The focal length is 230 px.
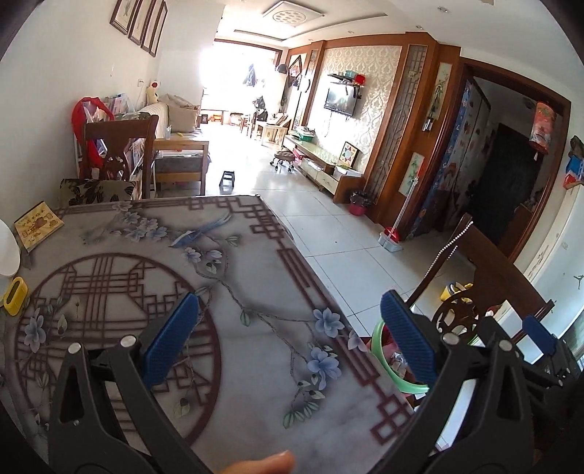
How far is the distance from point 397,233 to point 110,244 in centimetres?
235.6

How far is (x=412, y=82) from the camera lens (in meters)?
1.81

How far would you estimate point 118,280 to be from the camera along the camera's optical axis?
0.33 m

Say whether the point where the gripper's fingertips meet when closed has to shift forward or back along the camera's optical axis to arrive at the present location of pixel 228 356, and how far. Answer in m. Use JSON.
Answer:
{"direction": "forward", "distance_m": 0.160}

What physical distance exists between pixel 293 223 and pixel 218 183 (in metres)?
1.03

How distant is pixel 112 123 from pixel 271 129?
4.10m

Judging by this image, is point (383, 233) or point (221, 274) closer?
point (221, 274)

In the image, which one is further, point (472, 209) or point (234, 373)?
point (472, 209)

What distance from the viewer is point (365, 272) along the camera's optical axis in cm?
173.2

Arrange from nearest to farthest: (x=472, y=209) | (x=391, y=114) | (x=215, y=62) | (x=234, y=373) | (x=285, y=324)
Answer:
1. (x=234, y=373)
2. (x=285, y=324)
3. (x=391, y=114)
4. (x=472, y=209)
5. (x=215, y=62)

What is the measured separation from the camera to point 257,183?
2742mm

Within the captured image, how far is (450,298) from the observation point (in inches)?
21.24

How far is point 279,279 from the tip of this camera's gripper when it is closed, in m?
0.33

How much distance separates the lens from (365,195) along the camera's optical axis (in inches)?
100.77

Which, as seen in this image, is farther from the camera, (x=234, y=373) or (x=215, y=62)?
(x=215, y=62)

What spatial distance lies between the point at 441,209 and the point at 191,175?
118.54 inches

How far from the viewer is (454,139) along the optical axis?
1749 mm

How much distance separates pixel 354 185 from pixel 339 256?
119.6 centimetres

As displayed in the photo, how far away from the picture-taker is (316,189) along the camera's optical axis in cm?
296.5

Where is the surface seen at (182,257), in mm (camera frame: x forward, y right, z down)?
(431, -228, 61)

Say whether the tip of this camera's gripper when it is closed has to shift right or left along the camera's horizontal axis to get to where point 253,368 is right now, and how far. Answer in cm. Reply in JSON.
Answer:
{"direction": "left", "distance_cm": 5.5}

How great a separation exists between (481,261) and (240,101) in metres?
5.45

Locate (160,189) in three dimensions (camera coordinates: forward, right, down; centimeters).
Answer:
(201.4, -134.3, -41.0)

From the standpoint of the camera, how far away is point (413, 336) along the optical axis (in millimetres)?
76

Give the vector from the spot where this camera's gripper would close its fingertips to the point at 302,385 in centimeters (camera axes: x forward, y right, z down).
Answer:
(14.3, 1.8, 19.6)

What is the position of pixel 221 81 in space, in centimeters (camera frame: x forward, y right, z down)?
(412.3, -156.3, -334.0)

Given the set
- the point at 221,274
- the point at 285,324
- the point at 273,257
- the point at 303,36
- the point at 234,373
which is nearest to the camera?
the point at 234,373
